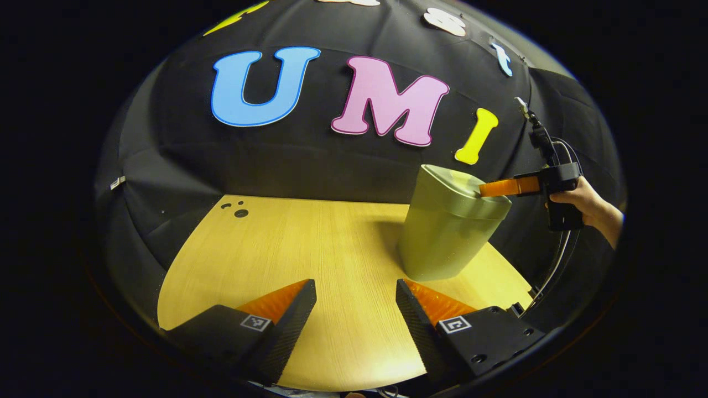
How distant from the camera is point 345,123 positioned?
462 millimetres

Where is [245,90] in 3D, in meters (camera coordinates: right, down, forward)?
(-0.287, -0.336, 0.308)

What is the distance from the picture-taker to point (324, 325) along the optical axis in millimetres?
258

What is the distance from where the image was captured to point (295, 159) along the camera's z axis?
0.516 metres

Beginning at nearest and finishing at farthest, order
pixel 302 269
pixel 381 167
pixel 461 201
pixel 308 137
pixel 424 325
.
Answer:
1. pixel 424 325
2. pixel 461 201
3. pixel 302 269
4. pixel 308 137
5. pixel 381 167

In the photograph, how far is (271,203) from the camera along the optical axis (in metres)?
0.614

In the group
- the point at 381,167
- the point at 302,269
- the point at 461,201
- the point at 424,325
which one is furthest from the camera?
the point at 381,167

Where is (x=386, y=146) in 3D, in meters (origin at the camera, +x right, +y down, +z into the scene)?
(0.103, -0.209, 0.539)

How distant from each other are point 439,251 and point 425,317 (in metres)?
0.293

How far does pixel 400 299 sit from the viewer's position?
0.127 m

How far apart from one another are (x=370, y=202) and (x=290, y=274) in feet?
1.495

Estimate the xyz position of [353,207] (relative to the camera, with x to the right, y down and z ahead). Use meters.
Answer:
(-0.005, 0.017, 0.693)

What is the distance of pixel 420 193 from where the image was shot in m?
0.410

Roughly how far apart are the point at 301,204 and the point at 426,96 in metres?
0.615

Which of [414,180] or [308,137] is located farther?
[414,180]

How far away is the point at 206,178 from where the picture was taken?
18.45 inches

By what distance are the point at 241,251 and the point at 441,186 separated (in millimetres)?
508

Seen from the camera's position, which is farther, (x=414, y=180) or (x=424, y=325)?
(x=414, y=180)

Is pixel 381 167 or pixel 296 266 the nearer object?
pixel 296 266

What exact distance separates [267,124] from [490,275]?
849 mm

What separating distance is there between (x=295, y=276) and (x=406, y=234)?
0.315 metres

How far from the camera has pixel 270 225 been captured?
50.6cm

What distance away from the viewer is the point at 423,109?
0.461 meters
